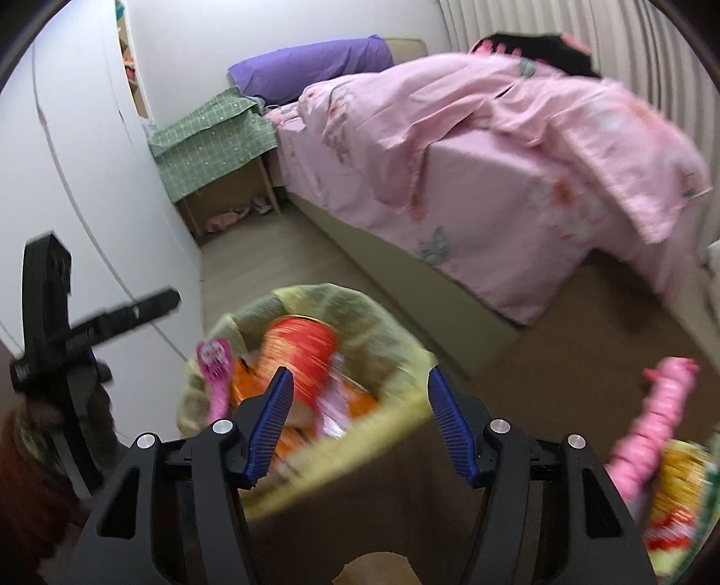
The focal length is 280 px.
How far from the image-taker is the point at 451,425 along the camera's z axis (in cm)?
8.6

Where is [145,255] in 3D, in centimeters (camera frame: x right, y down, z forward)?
(-69.9, -15.5, 69.8)

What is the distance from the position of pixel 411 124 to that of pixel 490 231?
0.221 meters

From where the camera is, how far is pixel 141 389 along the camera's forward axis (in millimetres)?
423

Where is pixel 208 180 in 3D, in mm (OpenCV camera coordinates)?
(-848, -685, 1274)

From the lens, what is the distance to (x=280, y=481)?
5.64 inches

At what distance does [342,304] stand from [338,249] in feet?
3.167

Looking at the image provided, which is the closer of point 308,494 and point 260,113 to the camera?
point 308,494

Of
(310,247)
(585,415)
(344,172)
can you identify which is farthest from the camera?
(310,247)

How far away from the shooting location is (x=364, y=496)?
0.427 feet

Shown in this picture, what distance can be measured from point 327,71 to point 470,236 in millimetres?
1740

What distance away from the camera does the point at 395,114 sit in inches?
15.42

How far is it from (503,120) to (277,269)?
108.3 centimetres

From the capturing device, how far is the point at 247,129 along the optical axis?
3.846 ft

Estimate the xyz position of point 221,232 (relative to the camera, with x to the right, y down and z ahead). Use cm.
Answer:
(-93.3, -47.5, 166.5)

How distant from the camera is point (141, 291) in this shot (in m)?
0.597

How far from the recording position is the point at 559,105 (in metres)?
0.200

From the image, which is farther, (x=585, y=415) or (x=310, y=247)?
(x=310, y=247)

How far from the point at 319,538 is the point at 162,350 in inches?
27.54

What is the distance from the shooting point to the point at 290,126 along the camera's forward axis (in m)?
1.054

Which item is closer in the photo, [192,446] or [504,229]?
[192,446]

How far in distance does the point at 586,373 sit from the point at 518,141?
12.48 inches

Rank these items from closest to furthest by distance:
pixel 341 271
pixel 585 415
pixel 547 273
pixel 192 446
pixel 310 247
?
pixel 192 446 < pixel 585 415 < pixel 547 273 < pixel 341 271 < pixel 310 247
